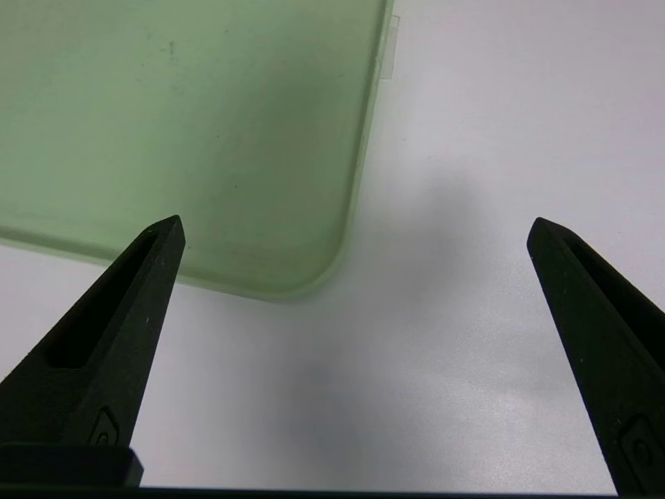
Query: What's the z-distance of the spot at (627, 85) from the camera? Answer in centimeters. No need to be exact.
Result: Around 21 centimeters.
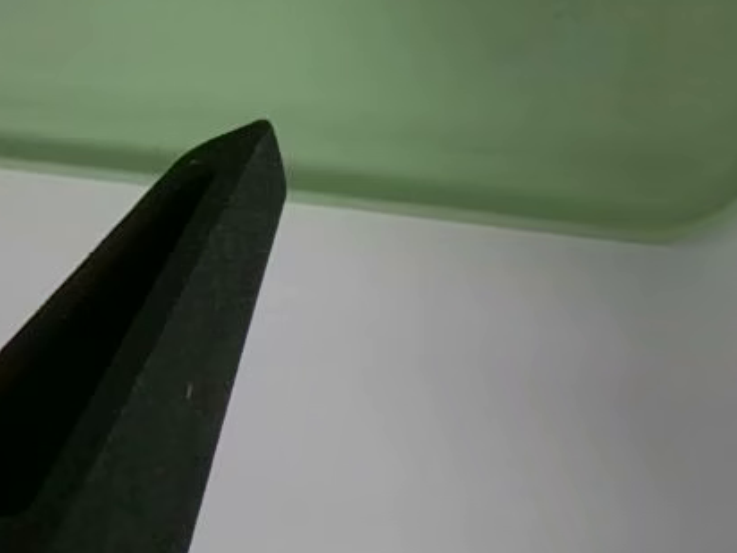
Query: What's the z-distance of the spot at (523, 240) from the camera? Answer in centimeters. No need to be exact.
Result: Around 28 centimeters.
